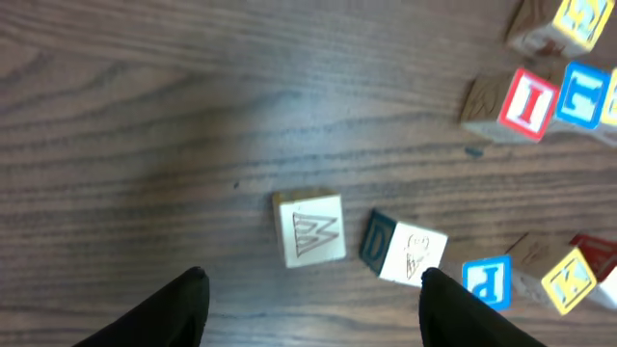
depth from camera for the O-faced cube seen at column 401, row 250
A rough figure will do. About 15 centimeters.
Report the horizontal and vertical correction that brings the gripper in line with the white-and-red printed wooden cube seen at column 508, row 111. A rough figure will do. 10 centimeters to the right and 3 centimeters up.
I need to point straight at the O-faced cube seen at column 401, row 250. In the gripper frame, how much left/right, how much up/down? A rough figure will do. 5 centimeters to the right and 3 centimeters down.
